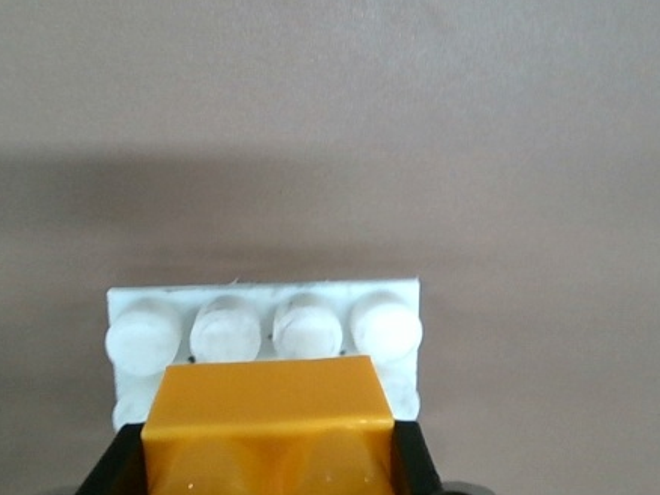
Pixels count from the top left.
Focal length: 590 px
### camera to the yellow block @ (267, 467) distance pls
roughly 147 millimeters

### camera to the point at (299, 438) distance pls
roughly 146 millimeters

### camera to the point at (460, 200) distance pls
roughly 244 millimeters

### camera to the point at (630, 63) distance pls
roughly 237 millimeters

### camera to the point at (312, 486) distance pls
roughly 136 millimeters

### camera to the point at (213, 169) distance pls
roughly 230 millimeters

